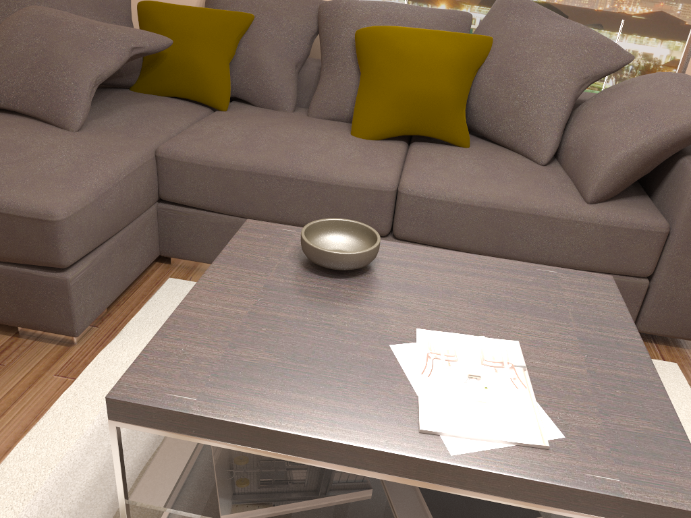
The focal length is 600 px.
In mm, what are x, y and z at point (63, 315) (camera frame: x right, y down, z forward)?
(-964, 195, 2044)

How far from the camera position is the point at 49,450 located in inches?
66.7

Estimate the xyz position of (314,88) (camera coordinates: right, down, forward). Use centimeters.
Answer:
(-17, -91, 318)

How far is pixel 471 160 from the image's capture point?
2559mm

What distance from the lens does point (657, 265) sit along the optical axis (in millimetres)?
2305

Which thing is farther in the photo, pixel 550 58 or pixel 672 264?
pixel 550 58

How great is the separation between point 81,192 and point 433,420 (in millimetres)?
1458

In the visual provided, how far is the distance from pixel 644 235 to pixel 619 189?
0.64 feet

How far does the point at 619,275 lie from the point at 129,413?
192 cm

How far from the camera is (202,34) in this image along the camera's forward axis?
295 cm

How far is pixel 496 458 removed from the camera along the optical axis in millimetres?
1075

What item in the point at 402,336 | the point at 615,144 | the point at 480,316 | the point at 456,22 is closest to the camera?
the point at 402,336

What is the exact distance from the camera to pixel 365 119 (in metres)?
2.71

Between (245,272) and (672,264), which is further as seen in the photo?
(672,264)

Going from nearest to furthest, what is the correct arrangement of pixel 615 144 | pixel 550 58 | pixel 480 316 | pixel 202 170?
pixel 480 316 < pixel 615 144 < pixel 202 170 < pixel 550 58

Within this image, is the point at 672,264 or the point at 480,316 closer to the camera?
the point at 480,316

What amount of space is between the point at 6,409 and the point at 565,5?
10.6ft

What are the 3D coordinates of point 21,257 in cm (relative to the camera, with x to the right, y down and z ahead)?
(-106, 0, 196)

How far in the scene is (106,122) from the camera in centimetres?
255

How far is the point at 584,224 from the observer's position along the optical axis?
2.24 meters

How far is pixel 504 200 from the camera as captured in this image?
2.27 metres

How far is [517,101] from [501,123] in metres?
0.12

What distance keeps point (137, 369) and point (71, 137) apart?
148 cm
